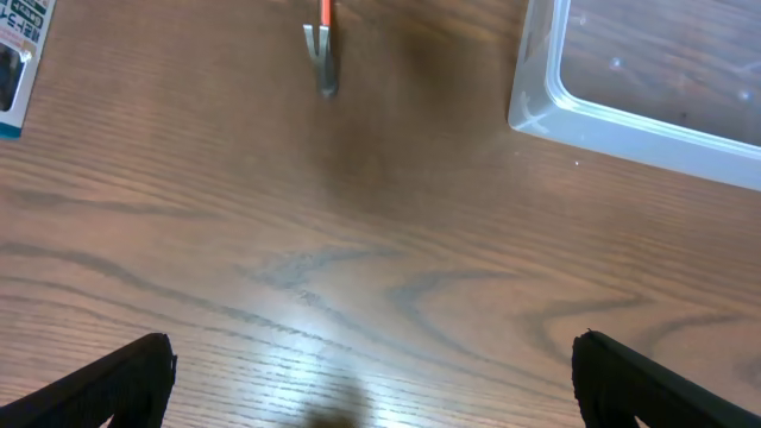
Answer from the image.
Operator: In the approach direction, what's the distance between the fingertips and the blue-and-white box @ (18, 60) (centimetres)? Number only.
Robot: 23.3
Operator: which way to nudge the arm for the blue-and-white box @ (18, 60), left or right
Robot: left
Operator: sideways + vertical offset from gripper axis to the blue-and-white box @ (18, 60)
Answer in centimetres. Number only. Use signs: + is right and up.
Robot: [-27.0, 5.0]
